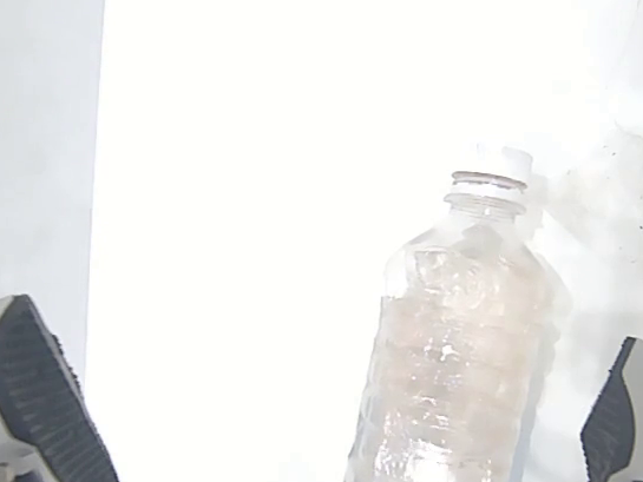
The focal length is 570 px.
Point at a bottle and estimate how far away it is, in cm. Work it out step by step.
Position in the image: (466, 304)
Edges: (371, 363), (528, 395)
Size in pixels = √((528 - 371)² + (395 - 363)²) = 160 px
True size ≈ 6.3 cm
Depth = focal length × true size / size in pixels = 570 × 6.3 / 160 = 22.4 cm
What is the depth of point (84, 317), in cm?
111.0
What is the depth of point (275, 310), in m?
0.294
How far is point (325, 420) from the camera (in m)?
0.287
